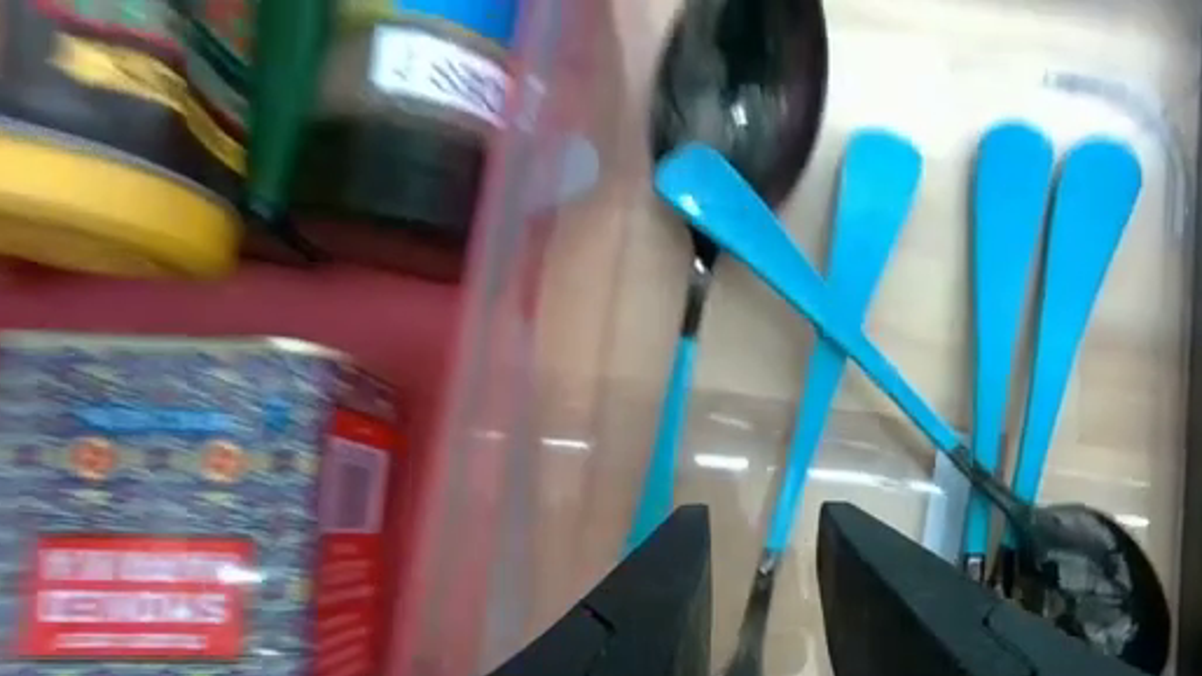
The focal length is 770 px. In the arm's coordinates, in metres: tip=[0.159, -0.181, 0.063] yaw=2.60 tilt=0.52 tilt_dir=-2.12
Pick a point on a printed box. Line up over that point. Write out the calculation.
Printed box: pixel (162, 504)
Going straight down, the gripper lands at: (747, 552)
Gap right in the image ≈ -0.107 m
Gap up in the image ≈ 0.008 m
Image right, in the arm's axes = (cos(yaw), sin(yaw)) = (cos(2.60), sin(2.60)) = (-0.857, 0.516)
Image up, in the arm's axes = (-sin(yaw), cos(yaw)) = (-0.516, -0.857)
Move = gap right * image right + gap up * image up = -0.107 * (-0.857, 0.516) + 0.008 * (-0.516, -0.857) = (0.088, -0.062) m
Goal = tip + move = (0.159, -0.181) + (0.088, -0.062) = (0.247, -0.243) m
Distance to move = sqrt(0.088^2 + (-0.062)^2) = 0.108 m
Lined up before moving (within 0.02 m)? 0.108 >= 0.02, so no
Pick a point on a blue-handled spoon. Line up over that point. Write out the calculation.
Blue-handled spoon: pixel (824, 375)
Going straight down, the gripper lands at: (747, 552)
Gap right in the image ≈ 0.018 m
Gap up in the image ≈ 0.044 m
Image right, in the arm's axes = (cos(yaw), sin(yaw)) = (cos(2.60), sin(2.60)) = (-0.857, 0.516)
Image up, in the arm's axes = (-sin(yaw), cos(yaw)) = (-0.516, -0.857)
Move = gap right * image right + gap up * image up = 0.018 * (-0.857, 0.516) + 0.044 * (-0.516, -0.857) = (-0.038, -0.028) m
Goal = tip + move = (0.159, -0.181) + (-0.038, -0.028) = (0.121, -0.209) m
Distance to move = sqrt((-0.038)^2 + (-0.028)^2) = 0.047 m
Lined up before moving (within 0.02 m)? 0.047 >= 0.02, so no
